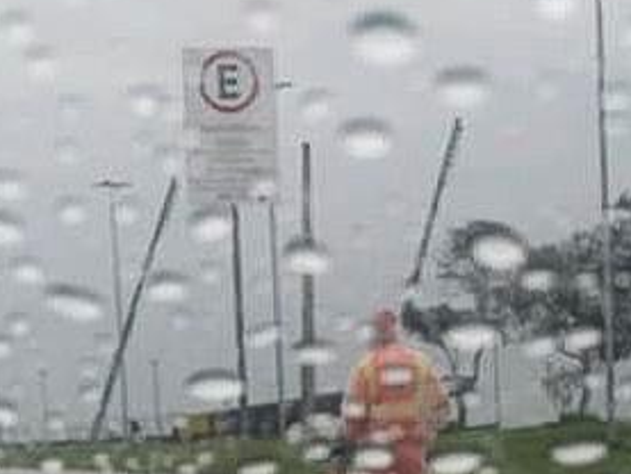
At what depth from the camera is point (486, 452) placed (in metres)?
9.86

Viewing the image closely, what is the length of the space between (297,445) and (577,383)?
4.20 feet

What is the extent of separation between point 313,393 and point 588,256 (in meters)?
1.20

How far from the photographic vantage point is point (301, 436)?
9196mm

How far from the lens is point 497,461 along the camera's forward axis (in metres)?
10.0

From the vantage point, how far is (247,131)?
7690mm

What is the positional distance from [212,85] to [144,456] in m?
3.00

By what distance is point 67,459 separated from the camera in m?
10.5

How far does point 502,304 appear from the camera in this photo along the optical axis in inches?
322

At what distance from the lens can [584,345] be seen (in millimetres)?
8371

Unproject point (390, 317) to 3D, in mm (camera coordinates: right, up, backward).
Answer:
(252, -271, -8258)

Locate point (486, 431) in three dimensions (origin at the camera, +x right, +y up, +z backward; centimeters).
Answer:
(65, -74, -938)

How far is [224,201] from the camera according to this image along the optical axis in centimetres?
809

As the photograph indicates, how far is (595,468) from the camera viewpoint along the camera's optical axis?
31.3ft

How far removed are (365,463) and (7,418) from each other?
2584mm

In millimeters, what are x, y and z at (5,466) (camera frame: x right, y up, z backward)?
(-1404, -1038, -11153)
